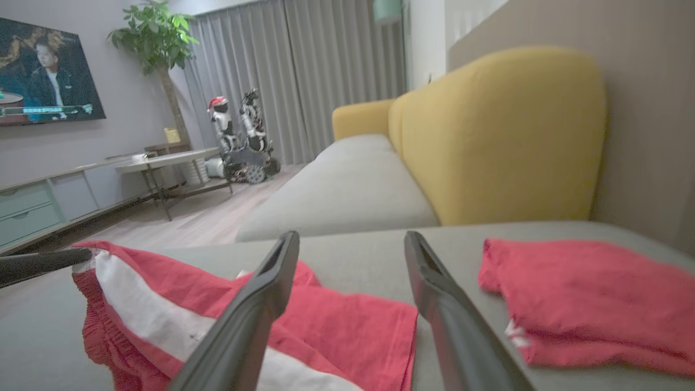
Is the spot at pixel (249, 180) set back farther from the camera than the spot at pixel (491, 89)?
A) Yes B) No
A) Yes
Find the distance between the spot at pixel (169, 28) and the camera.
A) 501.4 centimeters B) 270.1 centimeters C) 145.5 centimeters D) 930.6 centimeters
B) 270.1 centimeters
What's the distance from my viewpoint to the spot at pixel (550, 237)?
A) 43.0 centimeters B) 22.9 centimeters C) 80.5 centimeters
A) 43.0 centimeters
